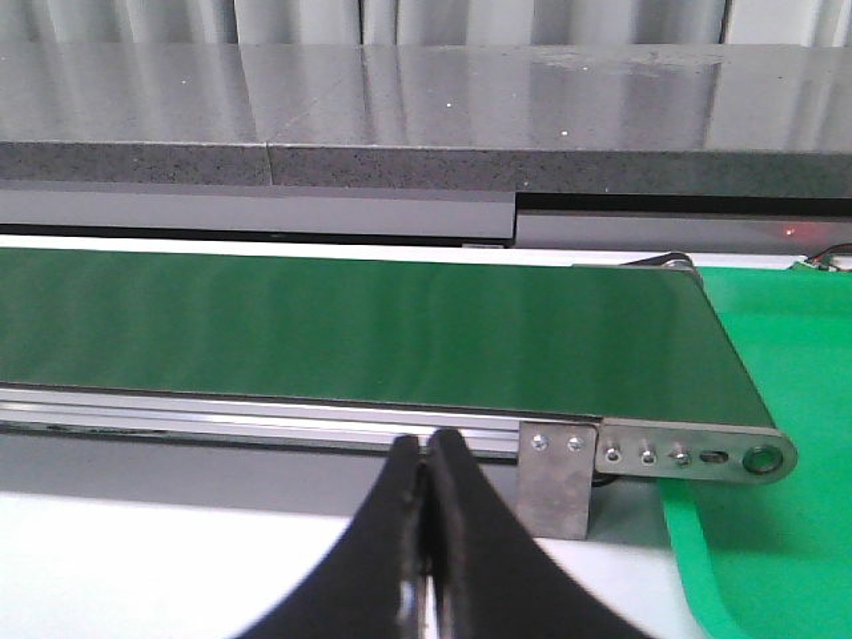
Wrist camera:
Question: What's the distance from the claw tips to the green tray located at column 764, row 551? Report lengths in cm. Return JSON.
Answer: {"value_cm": 25.9}

